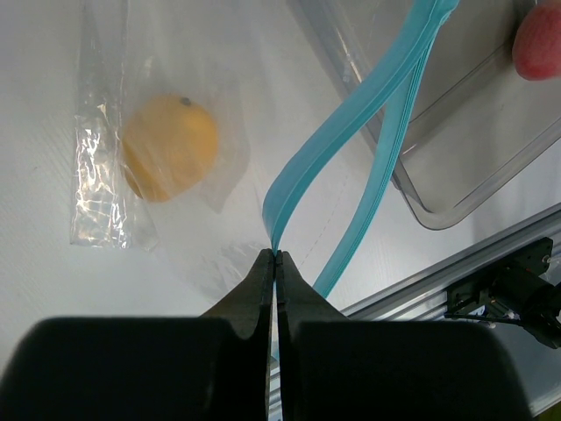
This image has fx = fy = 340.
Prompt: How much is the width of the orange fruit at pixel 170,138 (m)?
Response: 0.092m

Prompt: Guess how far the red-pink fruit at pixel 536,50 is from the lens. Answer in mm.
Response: 338mm

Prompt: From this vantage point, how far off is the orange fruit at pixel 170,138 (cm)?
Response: 29.4cm

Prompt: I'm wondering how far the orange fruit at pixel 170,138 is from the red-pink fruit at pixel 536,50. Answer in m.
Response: 0.367m

